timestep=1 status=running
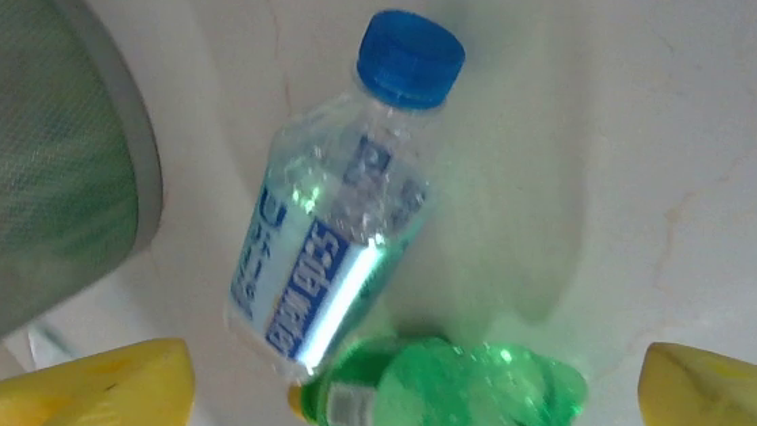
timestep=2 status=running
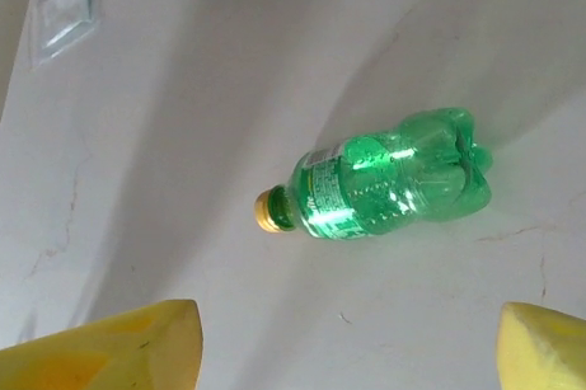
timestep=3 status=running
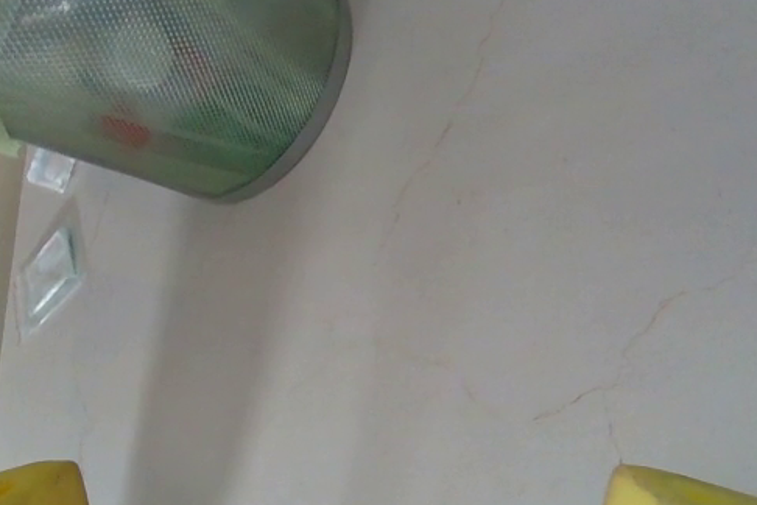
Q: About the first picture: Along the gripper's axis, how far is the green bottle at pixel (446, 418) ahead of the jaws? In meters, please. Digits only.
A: 0.062
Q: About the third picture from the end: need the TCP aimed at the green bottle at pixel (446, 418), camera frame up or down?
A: down
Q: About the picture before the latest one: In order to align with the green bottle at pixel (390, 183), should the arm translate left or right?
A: right
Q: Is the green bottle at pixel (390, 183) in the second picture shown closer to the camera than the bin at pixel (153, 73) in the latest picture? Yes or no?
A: yes
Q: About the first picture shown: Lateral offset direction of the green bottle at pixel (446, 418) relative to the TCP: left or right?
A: right
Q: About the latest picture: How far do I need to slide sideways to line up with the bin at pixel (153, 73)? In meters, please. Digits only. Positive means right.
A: -0.111
